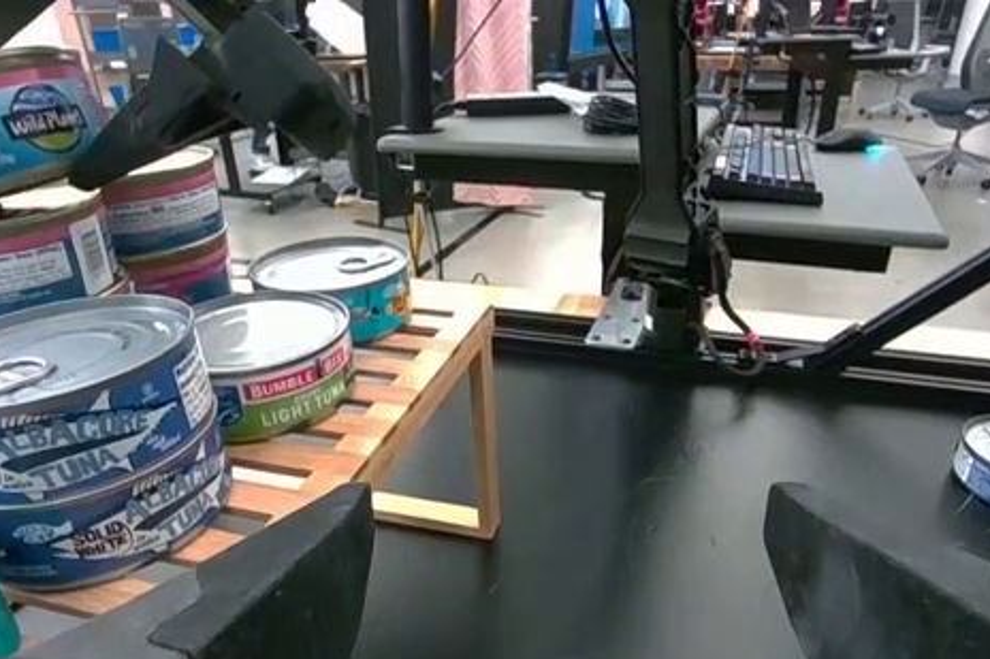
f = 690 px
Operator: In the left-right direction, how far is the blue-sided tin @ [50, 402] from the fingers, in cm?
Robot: Something like 13.4 cm to the left.
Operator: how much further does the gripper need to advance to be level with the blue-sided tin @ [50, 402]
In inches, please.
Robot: It's 2.9 in.
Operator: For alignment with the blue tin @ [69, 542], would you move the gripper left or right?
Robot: Left, that's it.
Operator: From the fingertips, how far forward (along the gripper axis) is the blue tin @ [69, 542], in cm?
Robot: Roughly 7.7 cm ahead of the tips.
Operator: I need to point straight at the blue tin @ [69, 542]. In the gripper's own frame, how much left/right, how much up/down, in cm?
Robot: Move the gripper 14.0 cm to the left and 5.6 cm down.
